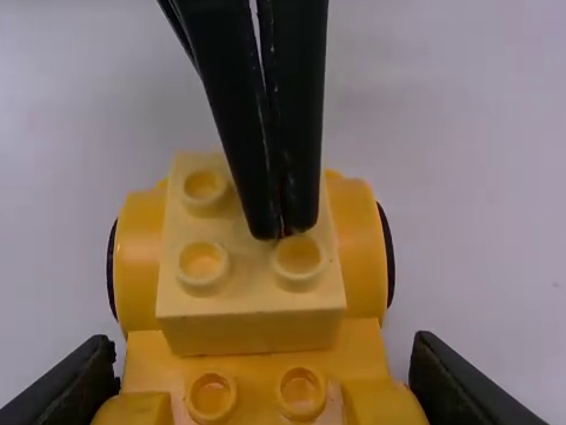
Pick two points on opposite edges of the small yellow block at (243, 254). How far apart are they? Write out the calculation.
Real size ≈ 3.1 cm
Endpoints: (161, 254), (337, 254)
Apparent size = 337 - 161 = 176 px
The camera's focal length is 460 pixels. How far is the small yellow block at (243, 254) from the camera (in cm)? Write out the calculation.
Depth = focal length · real size / apparent size = 460 · 3.1 / 176 = 8.1 cm
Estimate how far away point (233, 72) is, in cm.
6.4
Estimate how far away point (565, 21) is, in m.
0.189
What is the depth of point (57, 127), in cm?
16.1
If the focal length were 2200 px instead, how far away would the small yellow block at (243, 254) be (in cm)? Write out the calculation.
Depth = focal length · real size / apparent size = 2200 · 3.1 / 176 = 38.8 cm
